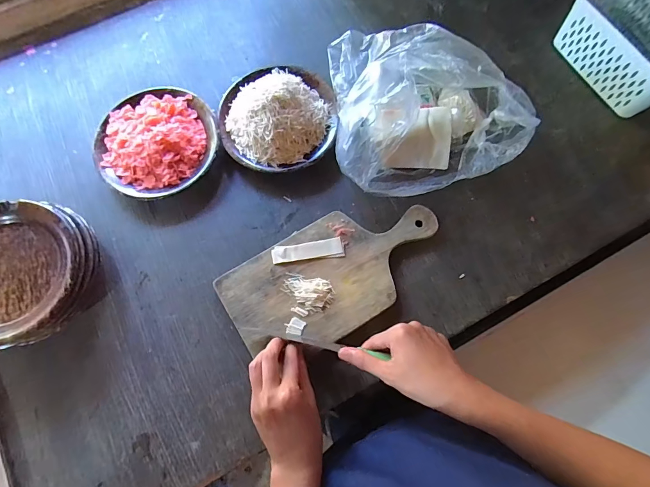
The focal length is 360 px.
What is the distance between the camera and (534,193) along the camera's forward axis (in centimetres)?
54.8

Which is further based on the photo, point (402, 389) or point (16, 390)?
point (16, 390)

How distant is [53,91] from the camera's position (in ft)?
1.98

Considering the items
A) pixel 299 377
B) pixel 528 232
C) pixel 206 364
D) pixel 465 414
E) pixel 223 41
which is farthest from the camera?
pixel 223 41

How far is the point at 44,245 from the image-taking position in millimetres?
476

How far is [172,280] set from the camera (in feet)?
1.69

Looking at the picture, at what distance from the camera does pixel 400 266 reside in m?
0.51

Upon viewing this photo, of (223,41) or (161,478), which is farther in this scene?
(223,41)

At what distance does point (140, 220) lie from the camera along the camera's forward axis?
1.768 feet

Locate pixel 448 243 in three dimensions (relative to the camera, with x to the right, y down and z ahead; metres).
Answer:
(0.180, 0.000, 0.524)

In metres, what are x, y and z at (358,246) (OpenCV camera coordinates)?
(0.048, 0.004, 0.515)

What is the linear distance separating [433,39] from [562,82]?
26.9 cm

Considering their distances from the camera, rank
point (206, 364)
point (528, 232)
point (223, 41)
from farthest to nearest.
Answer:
point (223, 41) → point (528, 232) → point (206, 364)

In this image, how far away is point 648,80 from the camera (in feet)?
1.71

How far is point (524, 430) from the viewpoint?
1.114ft

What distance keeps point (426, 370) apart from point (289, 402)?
15.1cm

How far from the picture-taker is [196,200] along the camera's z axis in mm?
541

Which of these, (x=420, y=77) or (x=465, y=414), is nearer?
(x=465, y=414)

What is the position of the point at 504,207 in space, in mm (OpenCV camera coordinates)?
(271, -54, 543)

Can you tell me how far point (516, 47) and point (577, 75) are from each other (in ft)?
0.37

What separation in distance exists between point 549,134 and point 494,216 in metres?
0.17

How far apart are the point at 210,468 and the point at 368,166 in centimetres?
45.1

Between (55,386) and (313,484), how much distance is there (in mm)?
358
